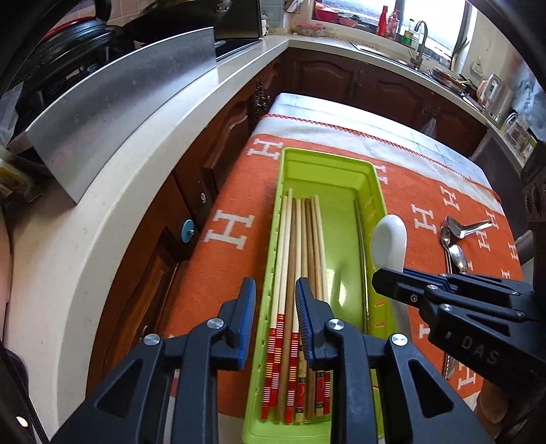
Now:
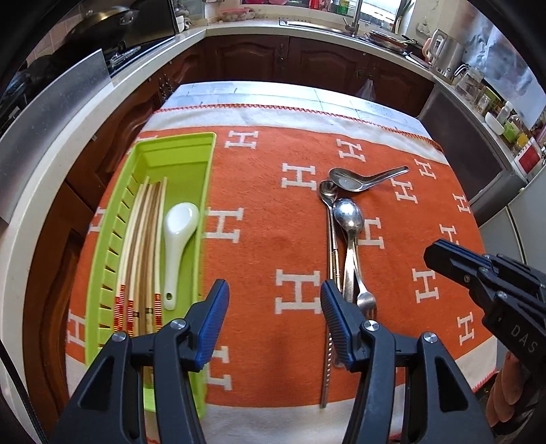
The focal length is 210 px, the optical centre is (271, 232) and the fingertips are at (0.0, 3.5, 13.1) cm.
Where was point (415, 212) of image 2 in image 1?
[489, 258]
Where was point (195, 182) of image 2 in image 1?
[343, 207]
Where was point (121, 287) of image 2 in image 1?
[279, 317]
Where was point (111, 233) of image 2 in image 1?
[273, 251]
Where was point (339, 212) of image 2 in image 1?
[453, 255]
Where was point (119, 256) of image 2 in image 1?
[274, 279]
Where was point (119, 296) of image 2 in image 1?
[276, 327]
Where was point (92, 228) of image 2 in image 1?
[212, 235]
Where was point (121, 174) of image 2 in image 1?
[279, 181]
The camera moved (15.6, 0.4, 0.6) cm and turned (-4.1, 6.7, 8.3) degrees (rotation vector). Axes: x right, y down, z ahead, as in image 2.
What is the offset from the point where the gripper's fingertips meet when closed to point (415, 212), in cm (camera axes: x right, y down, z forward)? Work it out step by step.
Same point in image 1: (489, 258)
Lens distortion: too large to triangulate
Depth: about 26.3 cm
Right of the camera: about 21.7 cm
Down from the camera: about -3.0 cm
Offset = (right, down, depth) - fingertips = (21.7, -3.0, 26.3) - (0.0, 3.5, 13.1) = (21.7, -6.5, 13.2) cm
Between the fingers? no
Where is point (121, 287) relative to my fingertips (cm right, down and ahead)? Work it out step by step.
Same point in image 1: (279, 317)
Lens distortion: too large to triangulate
Depth: about 17.8 cm
Right of the camera: about -16.1 cm
Down from the camera: about 5.9 cm
Offset = (right, down, depth) - fingertips = (-16.1, 5.9, 17.8) - (0.0, 3.5, 13.1) = (-16.1, 2.4, 4.7) cm
Between the fingers? no
